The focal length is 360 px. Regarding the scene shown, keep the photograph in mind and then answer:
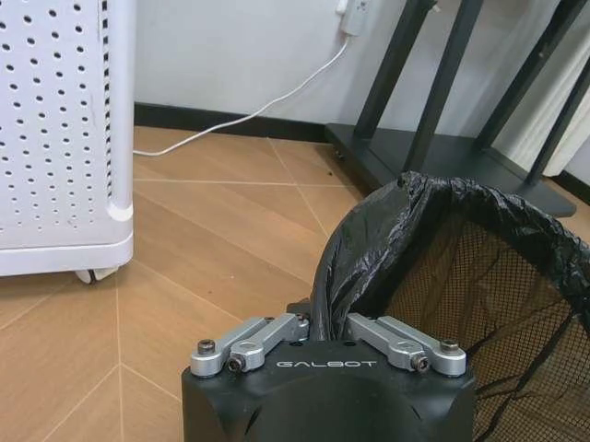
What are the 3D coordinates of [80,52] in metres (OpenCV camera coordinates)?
(-0.185, -0.149, 0.308)

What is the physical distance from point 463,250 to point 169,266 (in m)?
0.460

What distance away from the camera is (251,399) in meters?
0.120

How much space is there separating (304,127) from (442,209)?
33.88 inches

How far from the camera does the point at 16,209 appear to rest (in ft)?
1.231

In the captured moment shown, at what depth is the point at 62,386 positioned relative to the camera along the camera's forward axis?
402mm

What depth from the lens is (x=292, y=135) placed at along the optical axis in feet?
3.463

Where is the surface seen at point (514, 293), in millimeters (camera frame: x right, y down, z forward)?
(143, 44, 235)

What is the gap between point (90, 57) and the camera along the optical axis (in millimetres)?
313

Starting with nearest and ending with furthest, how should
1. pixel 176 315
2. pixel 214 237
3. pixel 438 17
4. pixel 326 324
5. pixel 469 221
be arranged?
1. pixel 326 324
2. pixel 469 221
3. pixel 176 315
4. pixel 214 237
5. pixel 438 17

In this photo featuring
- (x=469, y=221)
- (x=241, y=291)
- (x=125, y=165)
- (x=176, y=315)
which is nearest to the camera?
(x=469, y=221)

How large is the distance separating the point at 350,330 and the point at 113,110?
0.322 m

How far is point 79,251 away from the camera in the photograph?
0.439 meters

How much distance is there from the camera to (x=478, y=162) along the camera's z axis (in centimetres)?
113.6

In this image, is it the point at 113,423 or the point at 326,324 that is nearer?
the point at 326,324

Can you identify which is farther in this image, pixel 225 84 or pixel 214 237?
pixel 225 84

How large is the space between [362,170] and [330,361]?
777 millimetres

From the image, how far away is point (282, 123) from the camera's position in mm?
1021

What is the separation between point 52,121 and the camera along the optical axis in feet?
1.095

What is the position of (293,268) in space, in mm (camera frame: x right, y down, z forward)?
(-5, 77, 658)

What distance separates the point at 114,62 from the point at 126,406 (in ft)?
1.192

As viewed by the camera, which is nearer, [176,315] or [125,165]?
[125,165]

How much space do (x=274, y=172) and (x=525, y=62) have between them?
86.6cm
